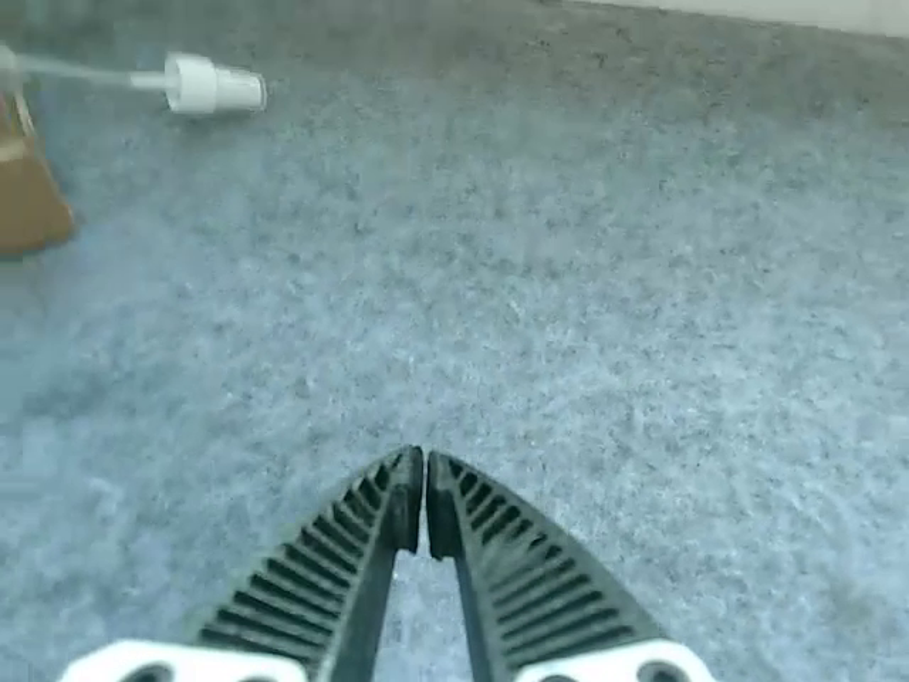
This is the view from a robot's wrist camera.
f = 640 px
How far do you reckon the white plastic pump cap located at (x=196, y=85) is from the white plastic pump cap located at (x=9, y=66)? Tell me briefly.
It's about 7.0 centimeters.
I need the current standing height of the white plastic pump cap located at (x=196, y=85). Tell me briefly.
It stands 3.3 centimeters high.
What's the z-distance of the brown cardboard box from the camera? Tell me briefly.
It's roughly 24.6 centimeters from the lens.
